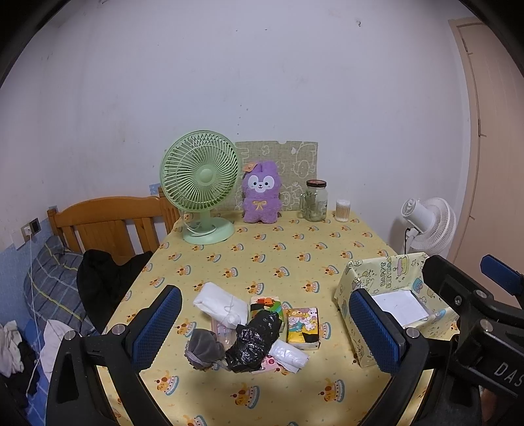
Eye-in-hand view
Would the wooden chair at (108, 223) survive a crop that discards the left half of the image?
no
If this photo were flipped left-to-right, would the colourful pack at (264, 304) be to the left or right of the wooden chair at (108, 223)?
left
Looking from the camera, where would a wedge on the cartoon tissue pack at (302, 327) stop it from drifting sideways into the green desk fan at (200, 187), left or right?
left
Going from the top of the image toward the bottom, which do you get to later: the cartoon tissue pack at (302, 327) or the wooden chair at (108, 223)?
the cartoon tissue pack
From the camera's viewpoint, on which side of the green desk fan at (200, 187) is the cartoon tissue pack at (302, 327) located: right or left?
right
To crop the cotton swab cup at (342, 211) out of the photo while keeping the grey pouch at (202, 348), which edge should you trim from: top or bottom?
top
